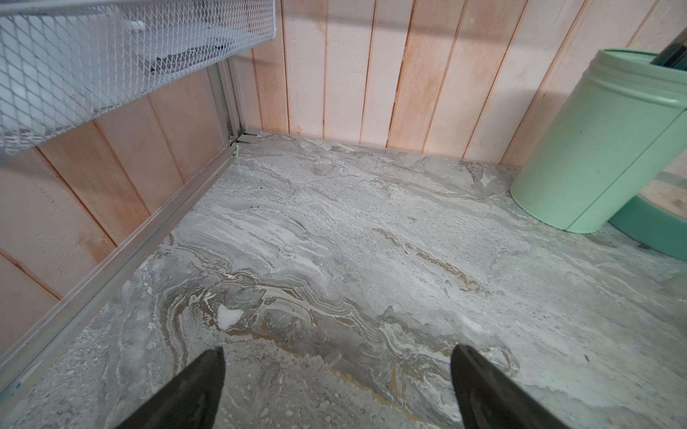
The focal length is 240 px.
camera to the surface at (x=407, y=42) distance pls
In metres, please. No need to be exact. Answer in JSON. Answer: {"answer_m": 0.34}
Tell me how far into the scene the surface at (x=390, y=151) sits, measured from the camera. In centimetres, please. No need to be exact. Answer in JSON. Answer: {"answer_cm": 39}
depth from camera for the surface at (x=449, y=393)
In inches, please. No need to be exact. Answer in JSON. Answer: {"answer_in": 6}
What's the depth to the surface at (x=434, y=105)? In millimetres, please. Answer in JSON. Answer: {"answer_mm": 387}
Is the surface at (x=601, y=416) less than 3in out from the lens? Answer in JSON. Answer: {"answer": false}
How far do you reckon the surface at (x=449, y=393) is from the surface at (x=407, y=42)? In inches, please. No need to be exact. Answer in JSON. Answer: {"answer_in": 15}
